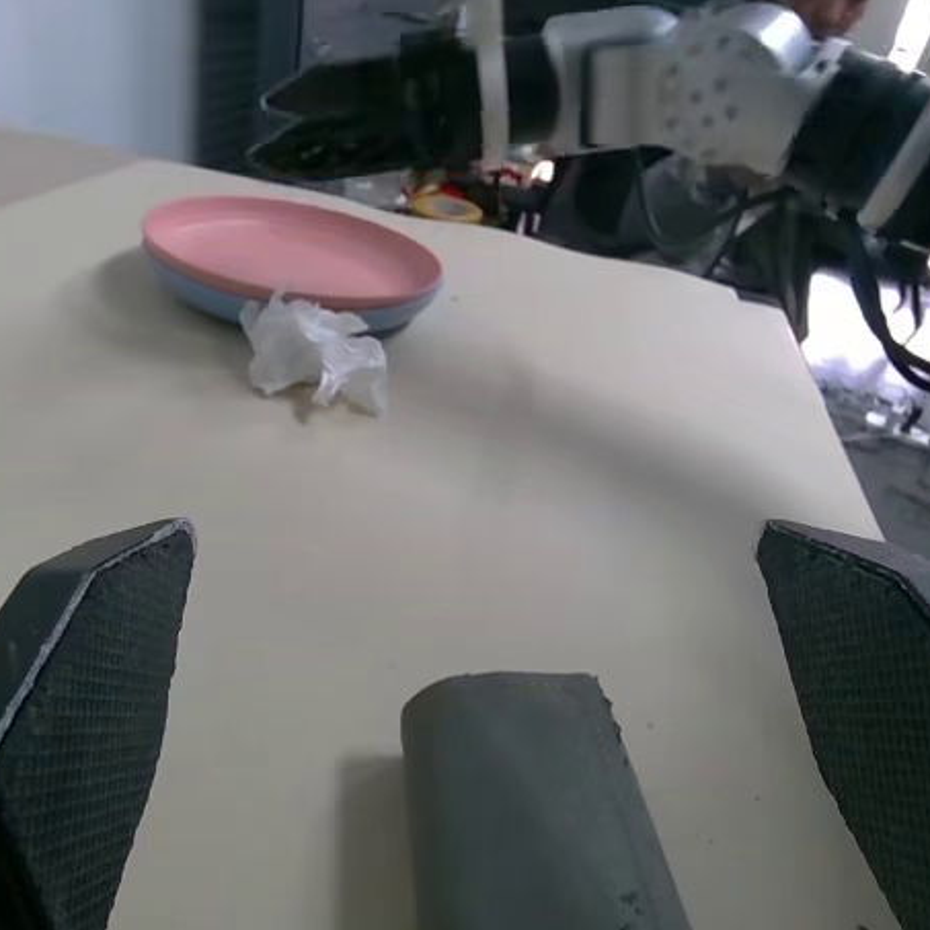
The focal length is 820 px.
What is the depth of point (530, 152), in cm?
38.0
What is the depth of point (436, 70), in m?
0.36
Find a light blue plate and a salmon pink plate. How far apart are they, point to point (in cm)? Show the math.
Light blue plate: pixel (206, 298), depth ≈ 45.3 cm
Salmon pink plate: pixel (333, 272), depth ≈ 55.9 cm
Difference across the image ≈ 7.5 cm
Depth difference = 55.9 − 45.3 = 10.6 cm
Total distance = √(difference across the image² + depth difference²) = √(7.5² + 10.6²) = 13.0 cm
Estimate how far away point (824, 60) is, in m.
0.33
